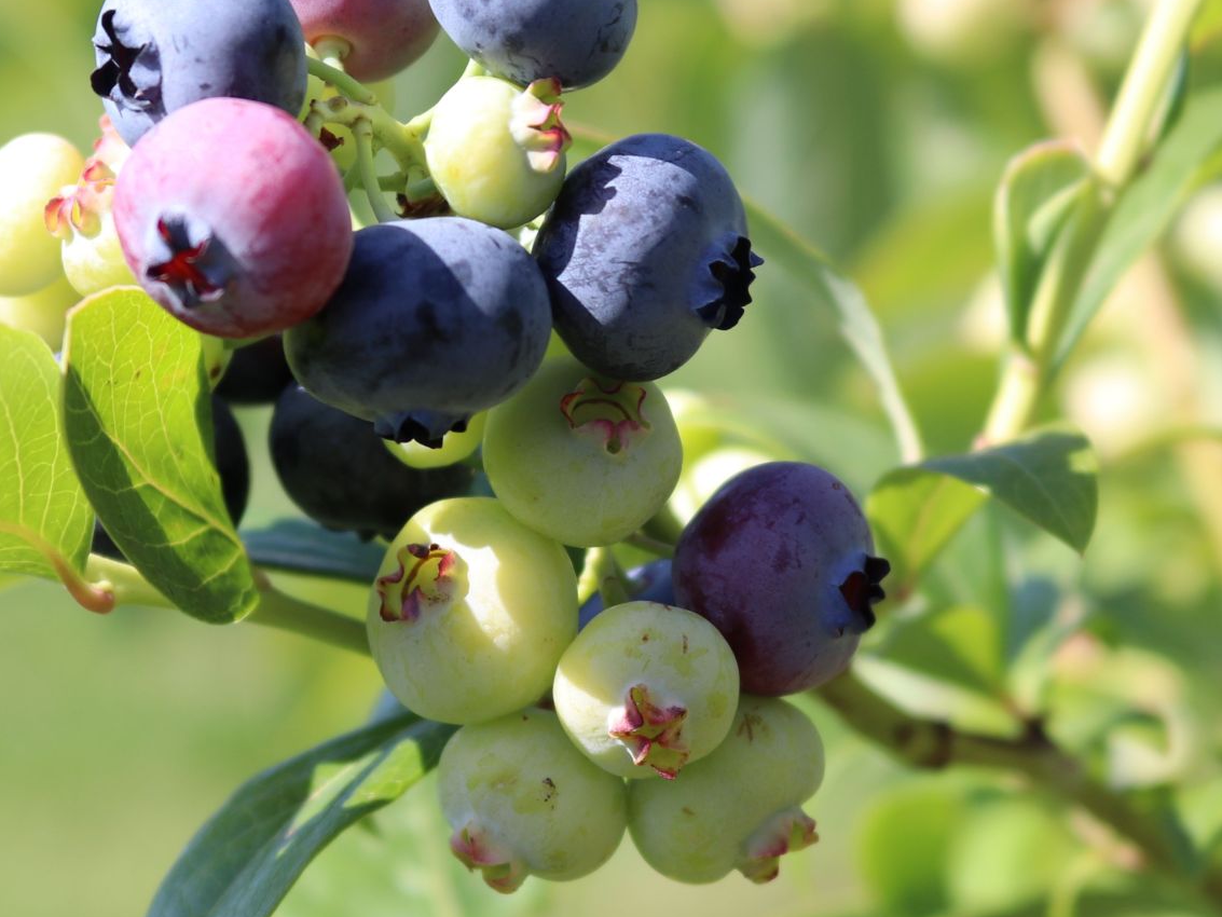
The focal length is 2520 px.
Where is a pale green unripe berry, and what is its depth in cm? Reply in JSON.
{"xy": [470, 612], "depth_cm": 15.1}
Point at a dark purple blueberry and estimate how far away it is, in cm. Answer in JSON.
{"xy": [424, 327], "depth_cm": 13.9}
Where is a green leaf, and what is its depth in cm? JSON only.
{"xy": [152, 450], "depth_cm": 15.6}
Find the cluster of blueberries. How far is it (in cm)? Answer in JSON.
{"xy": [461, 350], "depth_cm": 14.0}
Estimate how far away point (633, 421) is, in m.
0.152
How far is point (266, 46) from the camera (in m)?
0.144
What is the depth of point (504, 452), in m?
0.154
